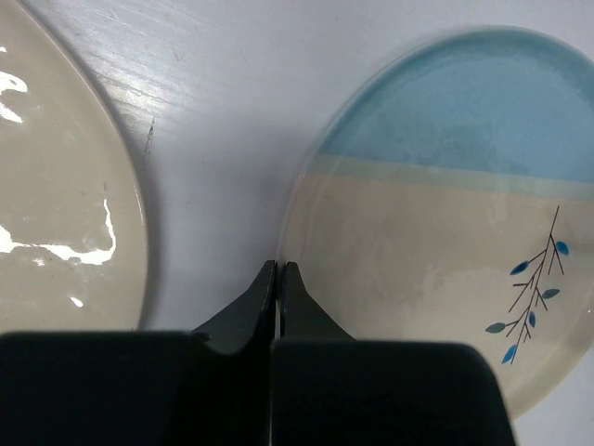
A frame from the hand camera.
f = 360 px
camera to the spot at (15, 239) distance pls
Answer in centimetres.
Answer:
about 12.4 centimeters
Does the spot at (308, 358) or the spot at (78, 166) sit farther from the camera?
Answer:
the spot at (78, 166)
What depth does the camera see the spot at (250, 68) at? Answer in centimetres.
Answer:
about 13.5 centimeters
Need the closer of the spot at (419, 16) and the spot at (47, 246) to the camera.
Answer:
the spot at (47, 246)
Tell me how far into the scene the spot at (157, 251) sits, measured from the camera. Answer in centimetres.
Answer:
about 14.0 centimeters
